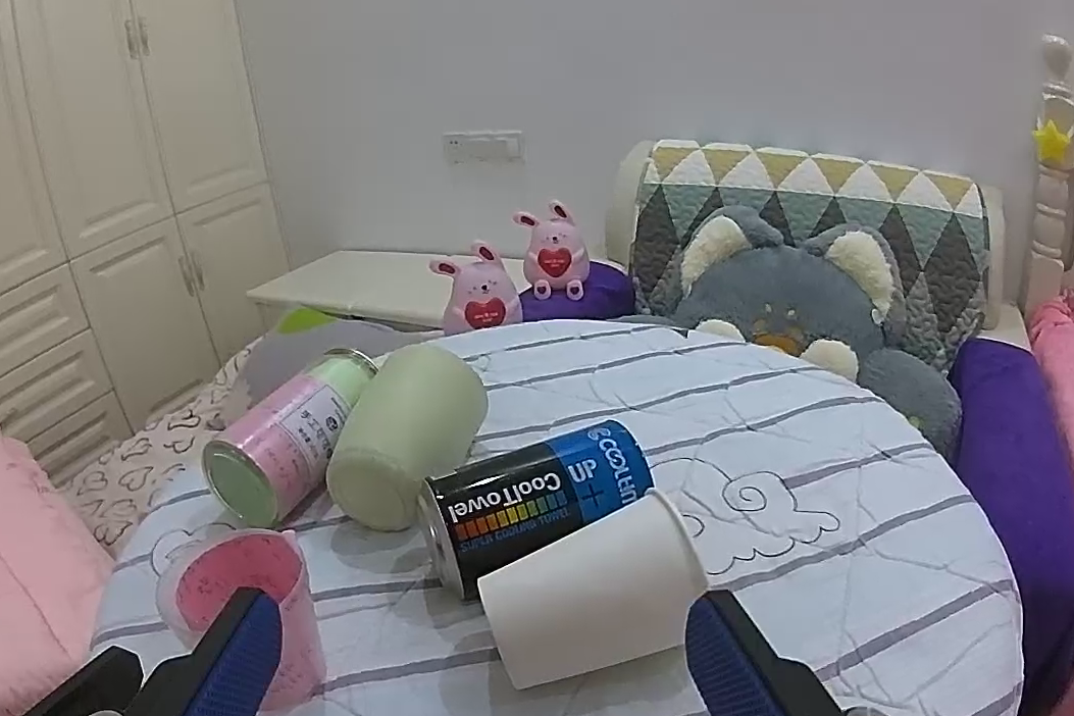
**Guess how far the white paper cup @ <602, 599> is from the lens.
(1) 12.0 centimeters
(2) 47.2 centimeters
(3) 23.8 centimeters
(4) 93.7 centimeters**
3

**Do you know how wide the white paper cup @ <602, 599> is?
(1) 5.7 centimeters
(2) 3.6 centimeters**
1

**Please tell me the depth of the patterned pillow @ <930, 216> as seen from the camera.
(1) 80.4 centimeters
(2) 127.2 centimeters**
1

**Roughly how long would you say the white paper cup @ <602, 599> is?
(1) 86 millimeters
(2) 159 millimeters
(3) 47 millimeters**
1

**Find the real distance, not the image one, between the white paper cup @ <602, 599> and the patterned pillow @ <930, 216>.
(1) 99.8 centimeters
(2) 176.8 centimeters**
1

